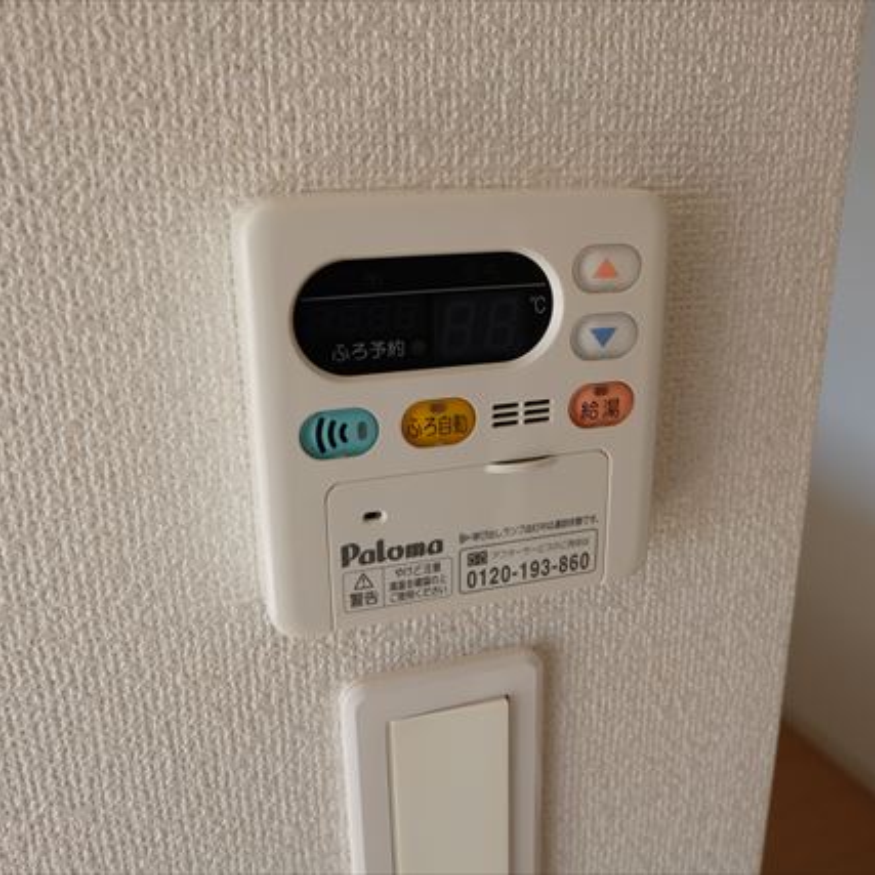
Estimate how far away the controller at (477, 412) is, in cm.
25.6
